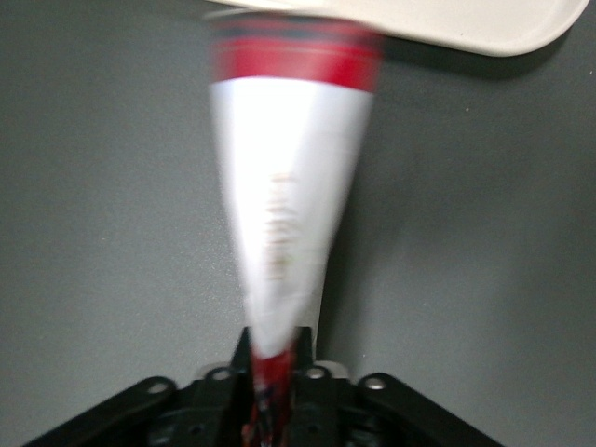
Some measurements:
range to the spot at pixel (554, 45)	17.4 cm.
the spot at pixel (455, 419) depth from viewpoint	9.3 cm.
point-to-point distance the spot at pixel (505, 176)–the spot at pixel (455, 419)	13.8 cm.
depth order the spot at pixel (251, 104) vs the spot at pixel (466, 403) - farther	The spot at pixel (466, 403).
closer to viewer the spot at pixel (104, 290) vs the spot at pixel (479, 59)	The spot at pixel (479, 59).
